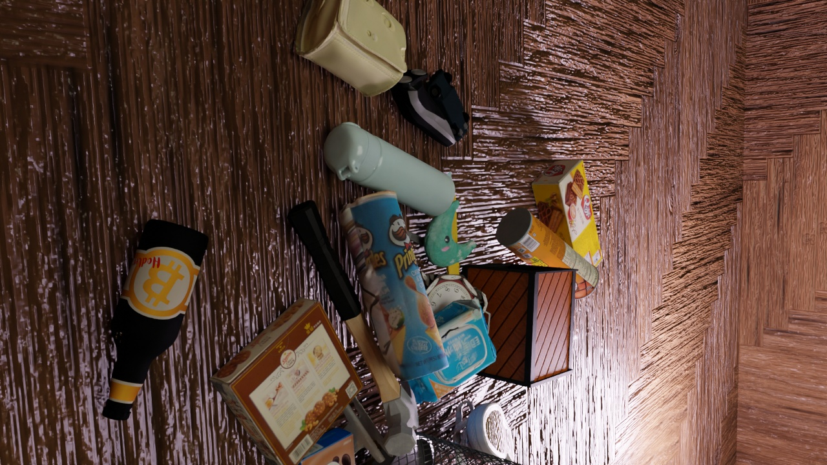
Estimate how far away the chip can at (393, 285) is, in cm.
73.2
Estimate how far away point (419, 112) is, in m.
0.81
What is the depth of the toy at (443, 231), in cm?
88.6
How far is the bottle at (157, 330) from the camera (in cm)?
55.3
